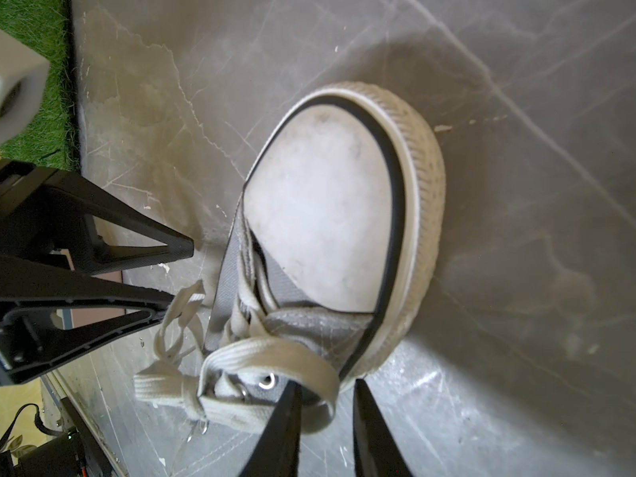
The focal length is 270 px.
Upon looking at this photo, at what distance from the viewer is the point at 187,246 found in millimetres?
190

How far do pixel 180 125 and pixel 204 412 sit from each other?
176 mm

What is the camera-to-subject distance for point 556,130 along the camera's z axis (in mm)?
82

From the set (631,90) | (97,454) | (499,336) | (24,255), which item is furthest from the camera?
(97,454)

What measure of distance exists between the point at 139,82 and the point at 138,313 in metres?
0.18

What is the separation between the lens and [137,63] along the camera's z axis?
8.86 inches

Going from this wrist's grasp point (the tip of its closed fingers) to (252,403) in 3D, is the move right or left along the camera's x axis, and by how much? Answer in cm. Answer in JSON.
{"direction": "left", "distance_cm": 2.6}

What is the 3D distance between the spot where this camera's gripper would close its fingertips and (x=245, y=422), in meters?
0.03

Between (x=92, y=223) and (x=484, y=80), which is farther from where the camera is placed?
(x=92, y=223)

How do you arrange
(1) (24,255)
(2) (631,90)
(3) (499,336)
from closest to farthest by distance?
(2) (631,90), (3) (499,336), (1) (24,255)

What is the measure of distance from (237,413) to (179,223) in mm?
153

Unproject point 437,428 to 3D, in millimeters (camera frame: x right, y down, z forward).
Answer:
(50, 74, 111)

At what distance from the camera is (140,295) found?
14.5cm

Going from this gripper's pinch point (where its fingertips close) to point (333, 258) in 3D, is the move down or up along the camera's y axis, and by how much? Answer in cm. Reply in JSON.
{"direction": "up", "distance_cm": 4.5}

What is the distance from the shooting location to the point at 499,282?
0.308 ft

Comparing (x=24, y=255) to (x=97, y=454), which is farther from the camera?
(x=97, y=454)

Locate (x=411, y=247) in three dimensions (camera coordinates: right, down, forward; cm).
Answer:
(2.7, 0.2, 7.5)

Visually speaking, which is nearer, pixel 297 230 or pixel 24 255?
pixel 297 230

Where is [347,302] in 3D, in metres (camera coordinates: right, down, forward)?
(0.009, 0.018, 0.082)

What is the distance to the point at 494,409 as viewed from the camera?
9.8 cm

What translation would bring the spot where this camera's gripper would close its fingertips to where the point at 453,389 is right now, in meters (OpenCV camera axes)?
(0.052, 0.005, 0.011)

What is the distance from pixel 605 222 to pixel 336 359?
89 millimetres

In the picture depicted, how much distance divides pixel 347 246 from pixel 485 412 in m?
0.08

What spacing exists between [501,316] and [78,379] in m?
0.58

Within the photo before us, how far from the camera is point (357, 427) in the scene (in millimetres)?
82

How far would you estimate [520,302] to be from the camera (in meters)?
0.09

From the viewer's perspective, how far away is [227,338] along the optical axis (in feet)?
0.36
